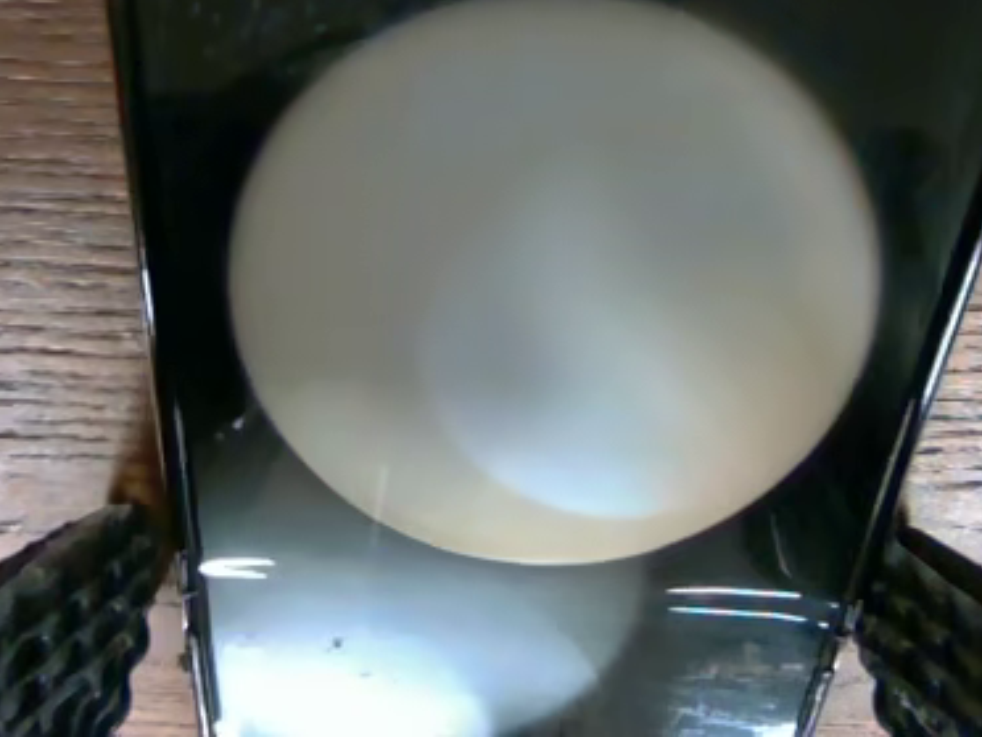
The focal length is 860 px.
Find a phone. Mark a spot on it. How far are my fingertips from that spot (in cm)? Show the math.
Where the fingertips would meet: pixel (512, 566), depth ≈ 9.5 cm
Phone: pixel (574, 318), depth ≈ 7.3 cm
Ahead = object depth − fingertip depth = 7.3 − 9.5 = -2.2 cm
Right of the fingertips ≈ 0.5 cm
Down from the fingertips ≈ -2.9 cm
Total distance = √(ahead² + right² + down²) = √((-2.2)² + 0.5² + (-2.9)²) = 3.7 cm
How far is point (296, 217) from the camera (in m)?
0.073
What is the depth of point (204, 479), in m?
0.087
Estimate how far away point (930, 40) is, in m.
0.068
